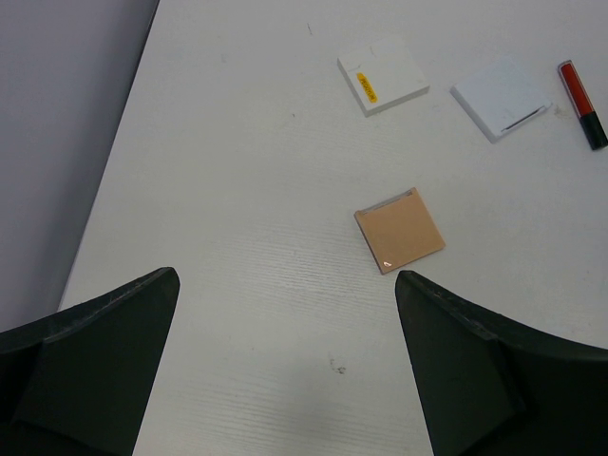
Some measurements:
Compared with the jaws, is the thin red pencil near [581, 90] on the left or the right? Right.
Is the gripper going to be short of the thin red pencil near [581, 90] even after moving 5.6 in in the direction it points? Yes.
